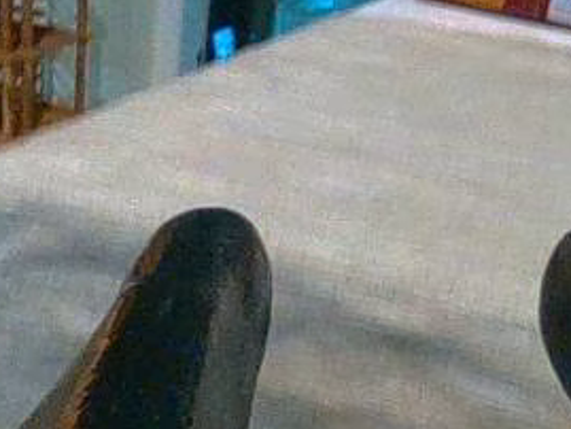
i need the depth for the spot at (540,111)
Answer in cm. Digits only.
31.9
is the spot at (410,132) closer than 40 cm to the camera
Yes
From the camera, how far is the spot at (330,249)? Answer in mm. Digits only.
182
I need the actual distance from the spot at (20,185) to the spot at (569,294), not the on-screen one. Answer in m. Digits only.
0.141
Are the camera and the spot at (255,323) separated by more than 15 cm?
No
